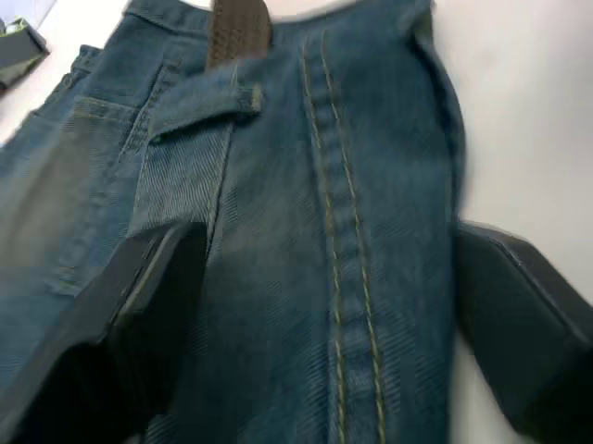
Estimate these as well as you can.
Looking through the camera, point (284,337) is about 8.2 centimetres away.
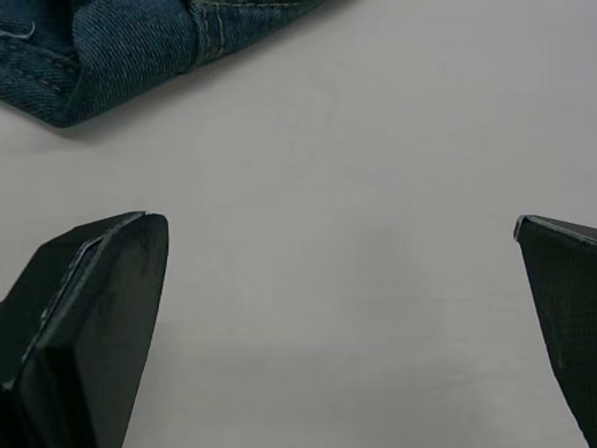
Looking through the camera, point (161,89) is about 16.0 centimetres away.
